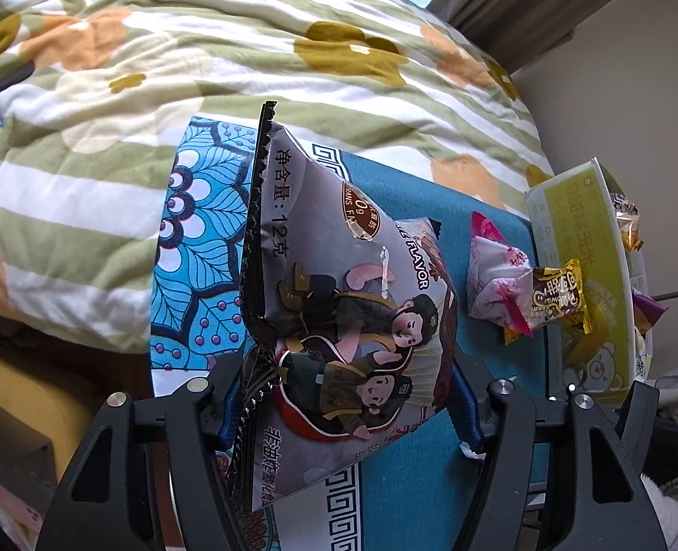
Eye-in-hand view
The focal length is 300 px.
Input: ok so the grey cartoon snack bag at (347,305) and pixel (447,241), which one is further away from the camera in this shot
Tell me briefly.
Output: Pixel (447,241).
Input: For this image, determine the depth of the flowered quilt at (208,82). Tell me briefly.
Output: 33.9 centimeters or so.
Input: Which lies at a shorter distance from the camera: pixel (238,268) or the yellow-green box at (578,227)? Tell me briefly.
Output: The nearer one is pixel (238,268).
